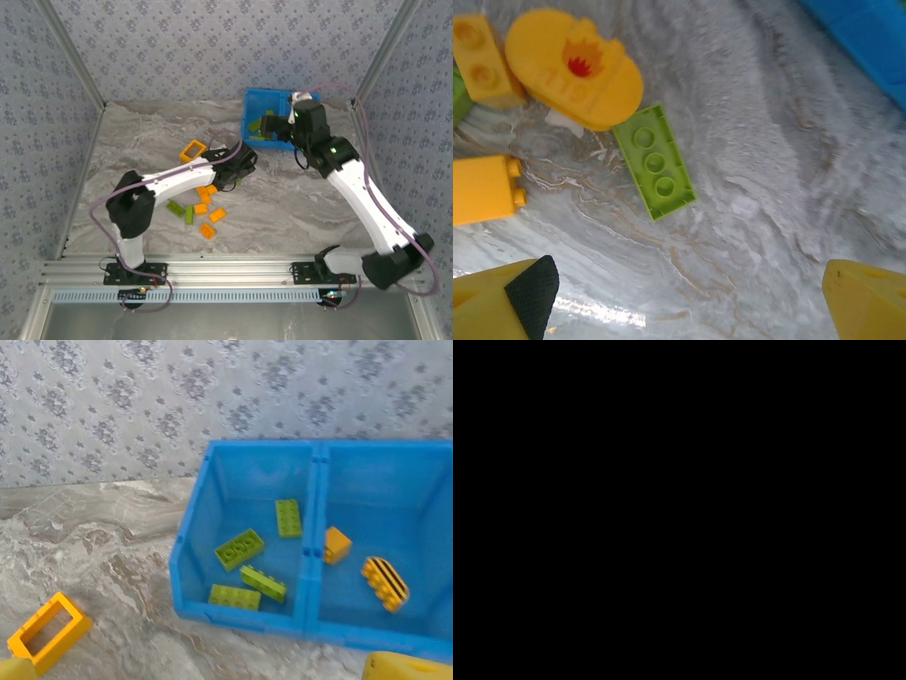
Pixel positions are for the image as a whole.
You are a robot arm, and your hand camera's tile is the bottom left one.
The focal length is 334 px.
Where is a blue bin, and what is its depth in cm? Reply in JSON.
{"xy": [263, 621], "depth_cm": 37.3}
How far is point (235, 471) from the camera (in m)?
0.497
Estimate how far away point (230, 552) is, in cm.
47.1
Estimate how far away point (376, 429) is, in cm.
49.4
